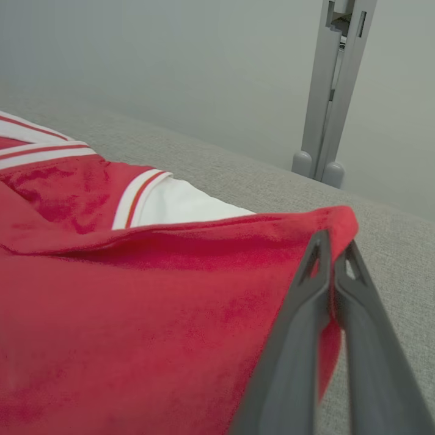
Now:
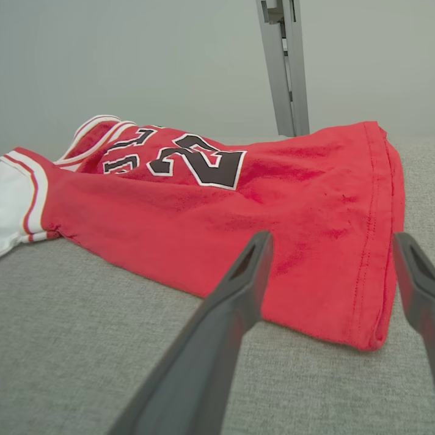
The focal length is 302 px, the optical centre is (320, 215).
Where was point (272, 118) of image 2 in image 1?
[298, 130]
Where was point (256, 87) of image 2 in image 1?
[292, 92]
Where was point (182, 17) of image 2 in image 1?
out of view
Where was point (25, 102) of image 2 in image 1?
[34, 23]
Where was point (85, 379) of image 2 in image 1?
out of view
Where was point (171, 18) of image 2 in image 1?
out of view
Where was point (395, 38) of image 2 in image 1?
out of view
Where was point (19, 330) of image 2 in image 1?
out of view
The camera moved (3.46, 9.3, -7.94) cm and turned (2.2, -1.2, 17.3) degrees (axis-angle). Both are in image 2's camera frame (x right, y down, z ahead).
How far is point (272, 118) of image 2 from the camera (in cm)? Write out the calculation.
In image 1: (298, 130)
Lens distortion: small
Corrected for the turn = (298, 130) rotated by (-2.2, 1.2, -17.3) degrees = (282, 152)
Shift in y = 152 − 118 = 34 px
Pixels from centre = 152 − 215 = -63 px
Depth = (focal length × move down − pixels from centre × move ahead) / shift = (302 × 9.3 − (-63) × (-7.94)) / 34 = (2808.6 − 500.22) / 34 = 2308.38 / 34 = 67.9 cm
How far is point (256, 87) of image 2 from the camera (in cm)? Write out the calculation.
In image 1: (292, 92)
Lens distortion: small
Corrected for the turn = (292, 92) rotated by (-2.2, 1.2, -17.3) degrees = (266, 118)
Shift in y = 118 − 87 = 31 px
Pixels from centre = 118 − 215 = -97 px
Depth = (focal length × move down − pixels from centre × move ahead) / shift = (302 × 9.3 − (-97) × (-7.94)) / 31 = (2808.6 − 770.18) / 31 = 2038.42 / 31 = 65.8 cm
